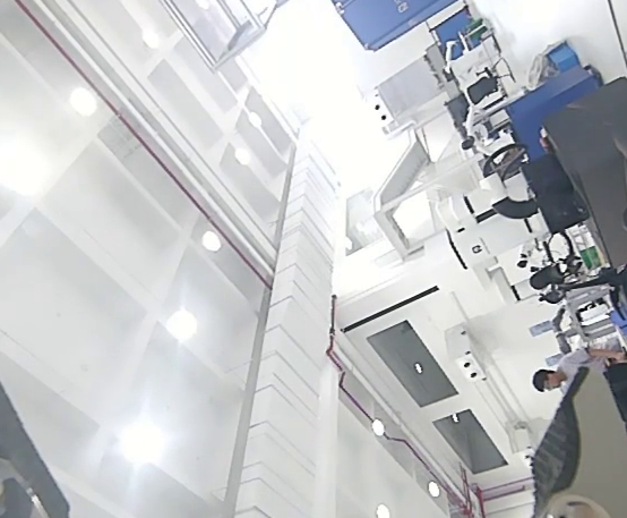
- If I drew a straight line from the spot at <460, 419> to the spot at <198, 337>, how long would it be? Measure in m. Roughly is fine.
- 5.1m
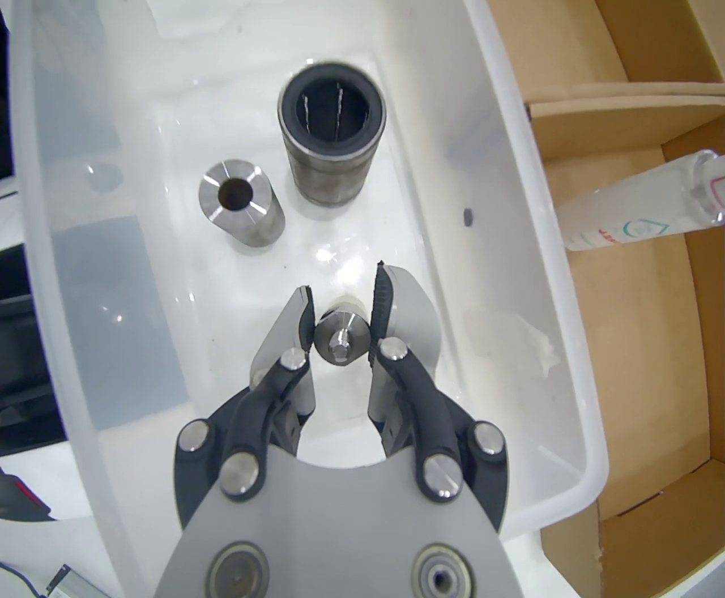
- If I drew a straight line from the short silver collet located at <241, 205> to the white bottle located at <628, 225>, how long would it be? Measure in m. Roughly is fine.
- 0.2m
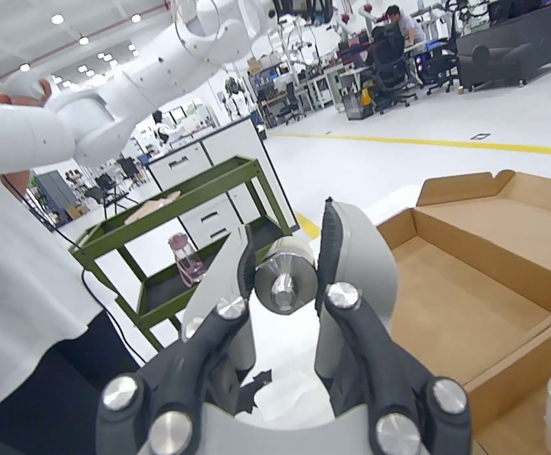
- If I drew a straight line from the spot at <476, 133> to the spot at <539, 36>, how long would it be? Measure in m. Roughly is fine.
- 1.6m
